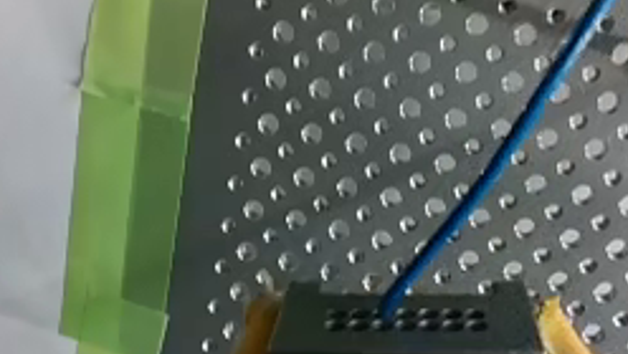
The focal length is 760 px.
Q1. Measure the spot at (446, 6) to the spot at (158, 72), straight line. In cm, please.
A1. 12.9 cm

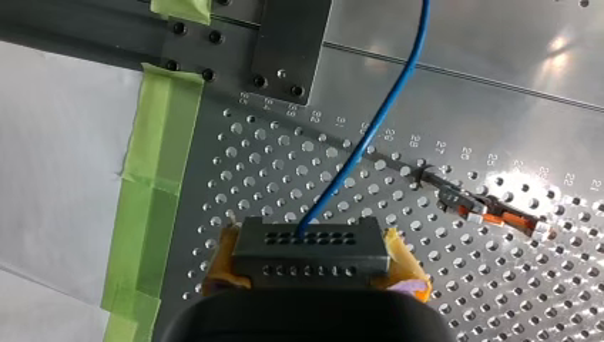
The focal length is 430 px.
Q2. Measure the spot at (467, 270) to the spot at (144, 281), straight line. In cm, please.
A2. 27.0 cm

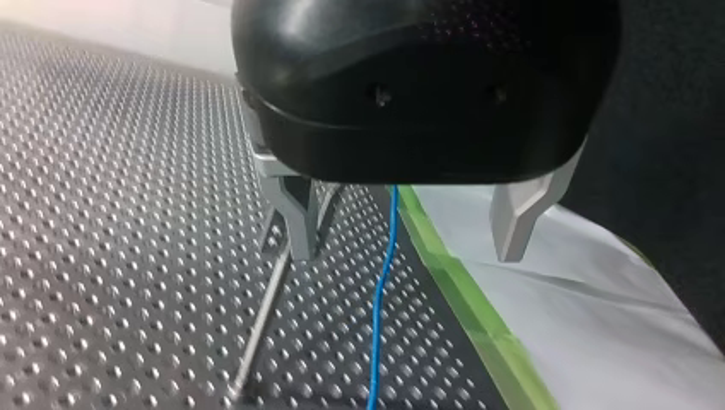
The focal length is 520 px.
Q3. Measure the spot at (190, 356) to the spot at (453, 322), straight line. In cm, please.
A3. 22.4 cm

